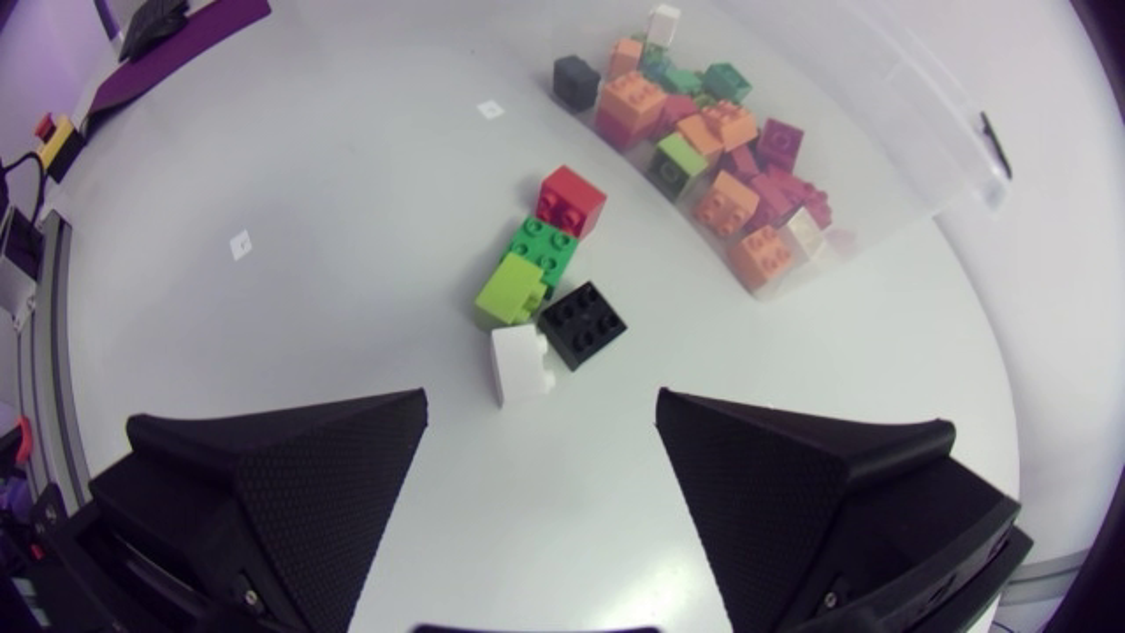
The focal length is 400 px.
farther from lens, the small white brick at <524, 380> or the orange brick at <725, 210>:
The orange brick.
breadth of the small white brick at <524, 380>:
2 centimetres.
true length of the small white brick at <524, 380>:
3 centimetres.
